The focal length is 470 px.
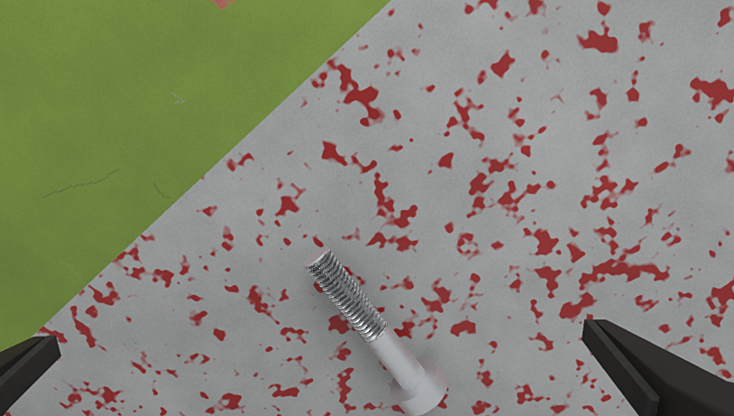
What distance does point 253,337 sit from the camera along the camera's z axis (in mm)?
203

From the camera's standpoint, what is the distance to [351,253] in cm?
18.9

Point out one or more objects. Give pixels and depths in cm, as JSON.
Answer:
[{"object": "bolt", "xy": [410, 374], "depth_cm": 18.6}]

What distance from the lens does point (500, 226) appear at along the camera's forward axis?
183 mm

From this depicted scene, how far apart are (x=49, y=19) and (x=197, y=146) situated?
0.210ft

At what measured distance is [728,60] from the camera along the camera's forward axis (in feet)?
0.528

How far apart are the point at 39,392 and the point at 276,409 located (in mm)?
108

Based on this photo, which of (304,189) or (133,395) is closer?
(304,189)

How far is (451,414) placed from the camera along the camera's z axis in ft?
0.698

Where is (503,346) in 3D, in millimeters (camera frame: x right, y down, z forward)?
(58, 59, 200)

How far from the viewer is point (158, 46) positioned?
0.166m

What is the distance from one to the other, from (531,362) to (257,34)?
0.563 feet

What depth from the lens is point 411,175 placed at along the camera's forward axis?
0.178 metres

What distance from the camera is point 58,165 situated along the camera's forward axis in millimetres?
181

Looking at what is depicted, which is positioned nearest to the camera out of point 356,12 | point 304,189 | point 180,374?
point 356,12

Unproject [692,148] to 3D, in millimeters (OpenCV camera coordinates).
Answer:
(119, -22, 171)

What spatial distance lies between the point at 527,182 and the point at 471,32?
59 mm

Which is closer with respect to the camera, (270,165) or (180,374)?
(270,165)
